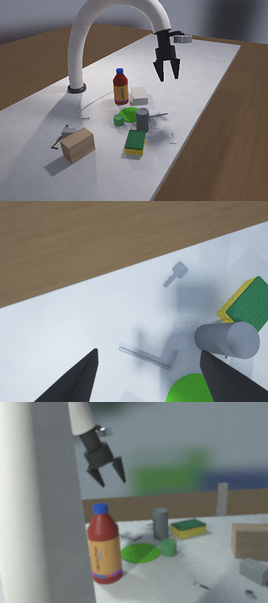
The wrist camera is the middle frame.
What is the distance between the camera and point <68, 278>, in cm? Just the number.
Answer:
114.6
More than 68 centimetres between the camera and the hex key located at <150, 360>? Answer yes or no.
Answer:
No.
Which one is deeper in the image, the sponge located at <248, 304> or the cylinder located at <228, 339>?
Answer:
sponge
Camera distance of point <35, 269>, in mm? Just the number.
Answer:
1124
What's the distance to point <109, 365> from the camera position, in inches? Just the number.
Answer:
10.8
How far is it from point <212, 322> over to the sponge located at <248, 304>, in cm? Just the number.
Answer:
5.9
